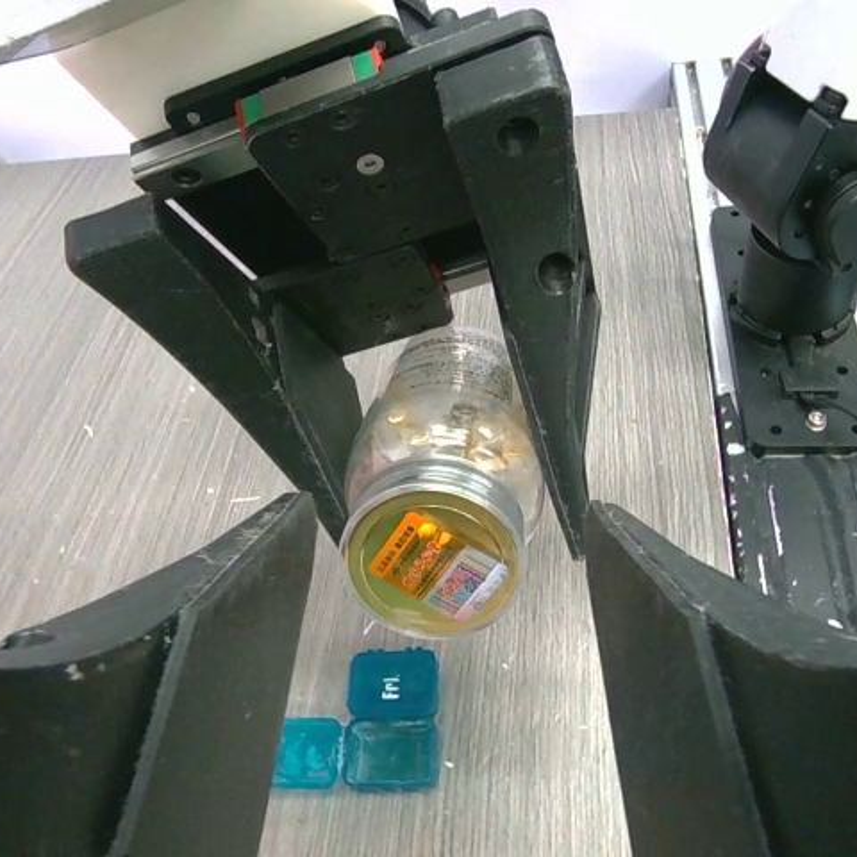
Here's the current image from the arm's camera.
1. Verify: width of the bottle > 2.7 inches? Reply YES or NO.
NO.
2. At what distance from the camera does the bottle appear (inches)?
Estimated at 5.7 inches.
